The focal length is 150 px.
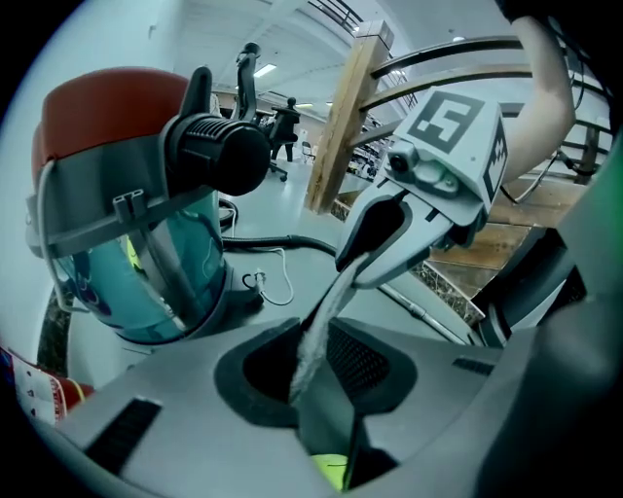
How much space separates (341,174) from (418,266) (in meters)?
0.69

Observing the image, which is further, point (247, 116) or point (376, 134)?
point (247, 116)

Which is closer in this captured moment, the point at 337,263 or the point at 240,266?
the point at 337,263

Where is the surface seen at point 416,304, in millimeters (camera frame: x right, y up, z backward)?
(405, -224, -484)

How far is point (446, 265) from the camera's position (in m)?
0.57

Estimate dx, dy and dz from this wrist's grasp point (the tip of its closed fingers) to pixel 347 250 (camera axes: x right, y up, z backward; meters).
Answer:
(0.028, 0.051, -0.041)

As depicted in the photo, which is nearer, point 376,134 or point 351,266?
point 351,266

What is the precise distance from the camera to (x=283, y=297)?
0.42m

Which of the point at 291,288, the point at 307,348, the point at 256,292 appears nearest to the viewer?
the point at 307,348

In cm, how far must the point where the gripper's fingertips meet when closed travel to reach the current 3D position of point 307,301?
34.2

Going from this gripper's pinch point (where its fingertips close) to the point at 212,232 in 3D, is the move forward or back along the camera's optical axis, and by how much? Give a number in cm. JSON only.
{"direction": "forward", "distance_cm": 11.6}

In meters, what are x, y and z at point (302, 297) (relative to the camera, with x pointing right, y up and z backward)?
(-0.031, -0.152, -0.439)

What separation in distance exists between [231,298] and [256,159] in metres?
0.30

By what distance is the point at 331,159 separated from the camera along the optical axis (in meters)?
0.76

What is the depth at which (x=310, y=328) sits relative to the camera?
9.9cm

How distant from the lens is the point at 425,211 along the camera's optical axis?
102 millimetres

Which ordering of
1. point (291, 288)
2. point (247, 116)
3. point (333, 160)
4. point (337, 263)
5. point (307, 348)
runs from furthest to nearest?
point (247, 116), point (333, 160), point (291, 288), point (337, 263), point (307, 348)

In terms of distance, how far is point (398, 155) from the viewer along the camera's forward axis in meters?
0.10

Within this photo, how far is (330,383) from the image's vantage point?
25.8cm

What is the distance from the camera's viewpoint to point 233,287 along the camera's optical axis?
0.29 metres

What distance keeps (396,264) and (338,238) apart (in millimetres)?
678

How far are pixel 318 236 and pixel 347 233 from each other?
22.77 inches

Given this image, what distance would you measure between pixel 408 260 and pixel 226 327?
1.274 feet

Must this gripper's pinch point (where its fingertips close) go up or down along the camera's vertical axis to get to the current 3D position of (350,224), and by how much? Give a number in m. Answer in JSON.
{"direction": "up", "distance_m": 0.080}

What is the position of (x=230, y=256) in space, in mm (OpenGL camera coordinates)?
(-285, -30, -472)

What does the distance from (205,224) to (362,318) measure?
0.48 m

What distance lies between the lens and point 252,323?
1.086ft
